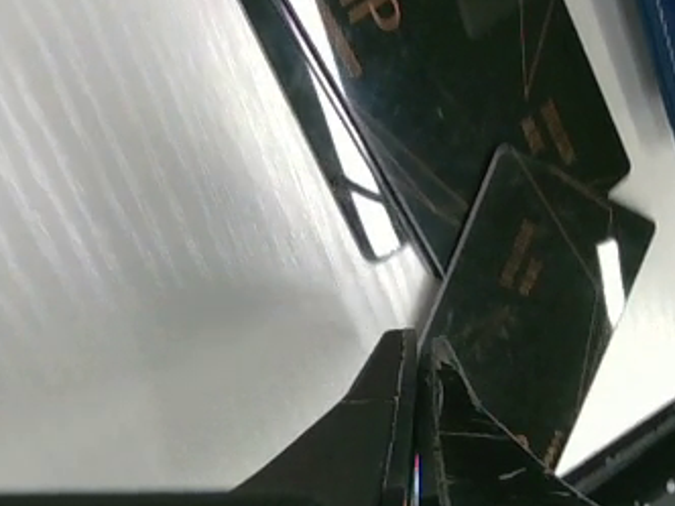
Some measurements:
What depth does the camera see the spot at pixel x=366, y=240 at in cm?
15.8 cm
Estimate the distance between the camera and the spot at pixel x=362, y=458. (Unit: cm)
8.8 cm
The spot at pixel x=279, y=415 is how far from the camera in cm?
15.9 cm
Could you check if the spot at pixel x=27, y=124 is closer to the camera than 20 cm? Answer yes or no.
yes
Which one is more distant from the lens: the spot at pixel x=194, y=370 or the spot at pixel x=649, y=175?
the spot at pixel x=649, y=175
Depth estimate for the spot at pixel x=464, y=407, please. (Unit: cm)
10.5 cm
